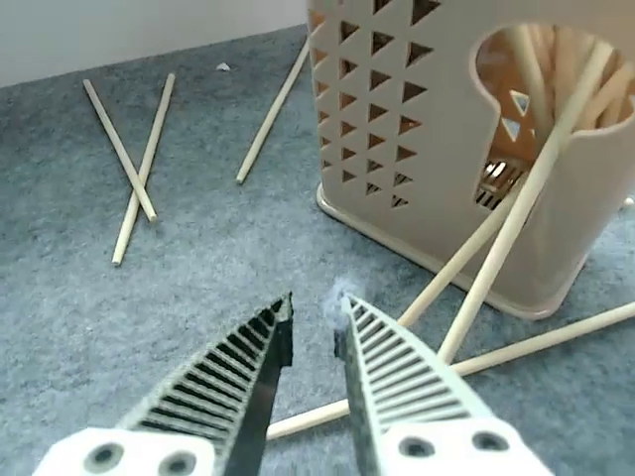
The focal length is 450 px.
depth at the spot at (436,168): 18.5 cm
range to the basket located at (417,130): 17.9 cm
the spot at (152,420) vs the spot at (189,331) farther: The spot at (189,331)
